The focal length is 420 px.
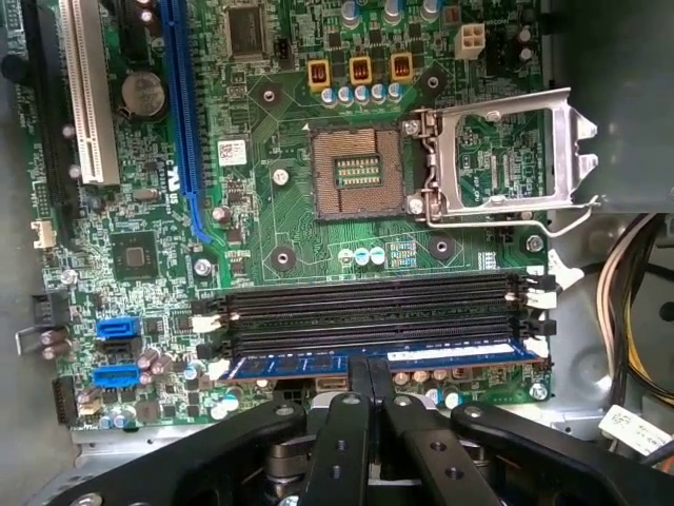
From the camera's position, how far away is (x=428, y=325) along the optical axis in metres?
0.193

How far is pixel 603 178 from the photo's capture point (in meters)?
0.160

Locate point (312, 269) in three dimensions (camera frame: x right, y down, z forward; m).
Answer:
(-0.012, 0.005, 0.198)

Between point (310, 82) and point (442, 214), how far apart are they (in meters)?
0.082

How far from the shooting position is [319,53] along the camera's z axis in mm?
187

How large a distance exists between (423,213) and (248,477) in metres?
0.134

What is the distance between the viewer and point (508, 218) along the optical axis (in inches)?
7.46

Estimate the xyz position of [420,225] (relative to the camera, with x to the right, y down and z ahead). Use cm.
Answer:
(3.9, -1.5, 19.4)

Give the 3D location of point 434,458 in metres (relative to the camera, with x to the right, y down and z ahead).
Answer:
(0.020, 0.041, 0.085)

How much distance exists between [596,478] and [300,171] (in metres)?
0.155

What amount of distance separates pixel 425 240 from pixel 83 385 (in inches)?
7.24

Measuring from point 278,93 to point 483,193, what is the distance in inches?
4.12

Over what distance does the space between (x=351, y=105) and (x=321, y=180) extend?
1.42 inches

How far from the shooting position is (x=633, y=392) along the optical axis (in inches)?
7.98

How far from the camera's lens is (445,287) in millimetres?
192

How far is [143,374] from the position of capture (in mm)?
193

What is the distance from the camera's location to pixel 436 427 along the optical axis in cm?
10.3

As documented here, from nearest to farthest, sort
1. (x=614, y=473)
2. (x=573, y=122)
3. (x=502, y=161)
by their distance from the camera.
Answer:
(x=614, y=473) < (x=573, y=122) < (x=502, y=161)

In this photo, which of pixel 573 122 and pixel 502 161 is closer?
pixel 573 122

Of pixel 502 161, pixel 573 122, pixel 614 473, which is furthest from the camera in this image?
pixel 502 161

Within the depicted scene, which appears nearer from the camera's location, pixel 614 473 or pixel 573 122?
pixel 614 473

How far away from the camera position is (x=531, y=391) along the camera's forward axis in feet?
0.657

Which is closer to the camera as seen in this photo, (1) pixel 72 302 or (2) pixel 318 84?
(2) pixel 318 84
